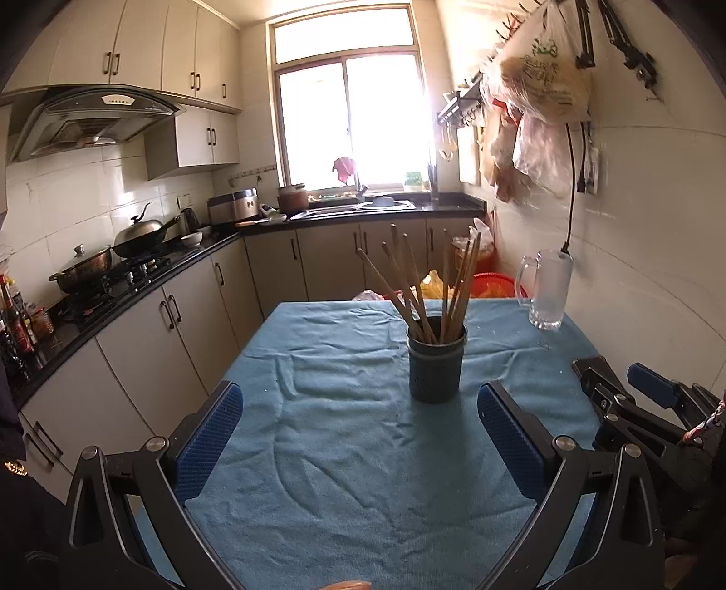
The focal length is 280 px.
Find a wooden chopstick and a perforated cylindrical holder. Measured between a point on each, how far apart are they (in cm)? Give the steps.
Wooden chopstick: pixel (402, 310), depth ≈ 36.3 cm
Perforated cylindrical holder: pixel (434, 365), depth ≈ 33.8 cm
Gap in the image plane ≈ 8.0 cm
Depth gap = 36.3 − 33.8 = 2.5 cm
Total distance = √(gap in the image plane² + depth gap²) = √(8.0² + 2.5²) = 8.4 cm
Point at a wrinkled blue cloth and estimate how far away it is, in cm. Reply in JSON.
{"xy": [336, 478], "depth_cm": 27.4}
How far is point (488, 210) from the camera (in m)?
1.324
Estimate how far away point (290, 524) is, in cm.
21.8
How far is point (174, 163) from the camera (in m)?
1.202
